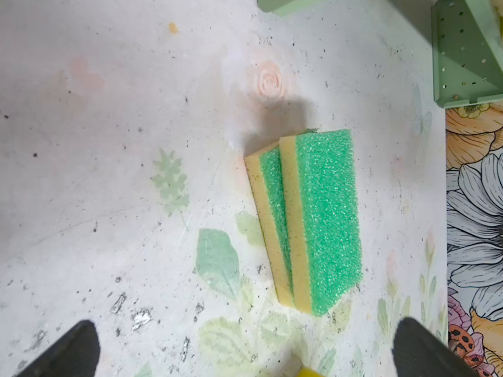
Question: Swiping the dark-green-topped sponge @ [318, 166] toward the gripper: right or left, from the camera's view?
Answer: Left

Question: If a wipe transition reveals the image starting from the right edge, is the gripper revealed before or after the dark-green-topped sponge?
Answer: After

